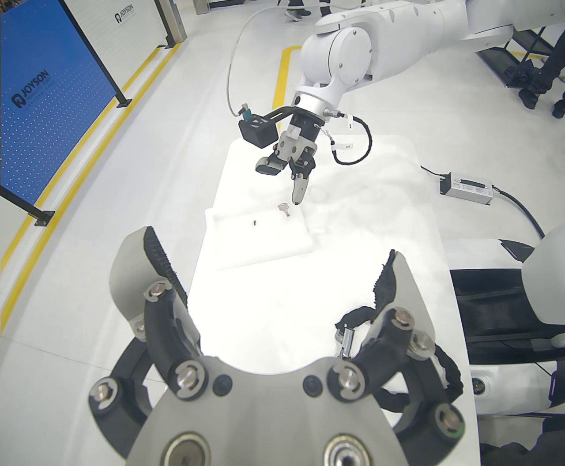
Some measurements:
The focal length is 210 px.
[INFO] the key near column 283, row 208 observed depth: 56 cm
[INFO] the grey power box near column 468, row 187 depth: 120 cm
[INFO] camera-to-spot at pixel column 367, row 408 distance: 5 cm
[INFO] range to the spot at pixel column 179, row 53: 281 cm
